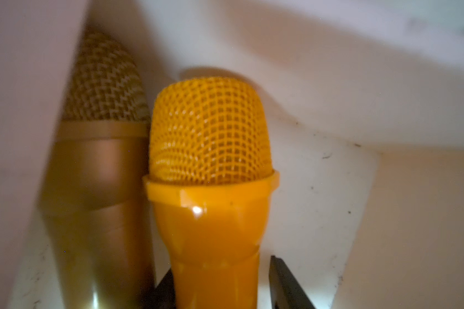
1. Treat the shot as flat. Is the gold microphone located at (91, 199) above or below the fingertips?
Above.
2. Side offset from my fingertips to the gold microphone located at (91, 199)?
4.6 cm to the left.
